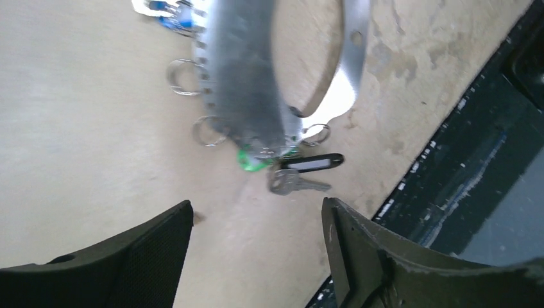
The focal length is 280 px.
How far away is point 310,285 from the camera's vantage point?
0.25 m

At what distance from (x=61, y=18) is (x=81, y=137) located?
0.07 m

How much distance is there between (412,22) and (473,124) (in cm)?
11.2

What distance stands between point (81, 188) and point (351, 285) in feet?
0.59

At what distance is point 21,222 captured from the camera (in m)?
0.18

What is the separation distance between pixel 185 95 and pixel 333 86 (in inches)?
4.28

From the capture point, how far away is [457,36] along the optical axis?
22.6 centimetres

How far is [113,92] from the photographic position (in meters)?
0.17

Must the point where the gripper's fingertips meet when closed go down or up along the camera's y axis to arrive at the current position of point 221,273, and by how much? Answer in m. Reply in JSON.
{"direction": "down", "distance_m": 0.072}

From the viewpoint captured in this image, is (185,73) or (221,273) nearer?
(185,73)

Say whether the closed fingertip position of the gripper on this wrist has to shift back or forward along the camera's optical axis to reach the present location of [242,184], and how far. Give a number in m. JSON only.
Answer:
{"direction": "forward", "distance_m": 0.063}

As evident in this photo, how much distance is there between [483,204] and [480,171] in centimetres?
3.8

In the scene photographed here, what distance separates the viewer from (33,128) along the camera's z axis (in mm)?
167

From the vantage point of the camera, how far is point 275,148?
0.690 feet

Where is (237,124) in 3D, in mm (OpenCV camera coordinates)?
(-28, -23, 198)

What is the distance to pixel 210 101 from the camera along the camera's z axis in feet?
0.62

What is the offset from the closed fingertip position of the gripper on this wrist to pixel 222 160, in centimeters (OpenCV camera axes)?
(-3.1, -2.1, 5.4)

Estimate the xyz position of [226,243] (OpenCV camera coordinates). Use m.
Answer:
(-0.040, 0.070, 0.220)

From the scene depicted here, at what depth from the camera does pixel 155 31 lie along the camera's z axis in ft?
0.56

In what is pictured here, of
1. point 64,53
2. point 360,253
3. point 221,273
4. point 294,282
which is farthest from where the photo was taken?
point 294,282

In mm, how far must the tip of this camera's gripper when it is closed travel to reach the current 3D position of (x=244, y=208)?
72

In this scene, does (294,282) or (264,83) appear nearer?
(264,83)

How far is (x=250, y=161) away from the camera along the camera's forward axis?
20.7 cm

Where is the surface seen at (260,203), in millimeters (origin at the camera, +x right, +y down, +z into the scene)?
(-12, 37, 219)

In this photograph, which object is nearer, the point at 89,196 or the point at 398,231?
the point at 89,196

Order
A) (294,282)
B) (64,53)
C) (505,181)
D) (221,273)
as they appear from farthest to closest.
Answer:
(505,181) → (294,282) → (221,273) → (64,53)

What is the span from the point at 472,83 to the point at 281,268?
0.23m
